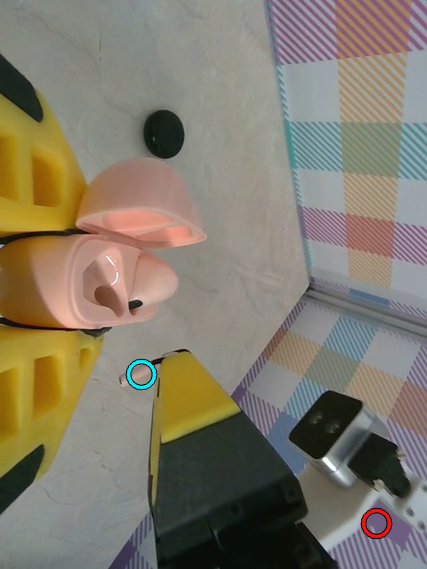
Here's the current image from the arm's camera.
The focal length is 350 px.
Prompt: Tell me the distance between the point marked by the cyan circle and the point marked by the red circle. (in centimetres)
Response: 59.5

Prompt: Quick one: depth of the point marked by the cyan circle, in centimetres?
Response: 16.5

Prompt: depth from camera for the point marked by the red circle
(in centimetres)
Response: 55.1

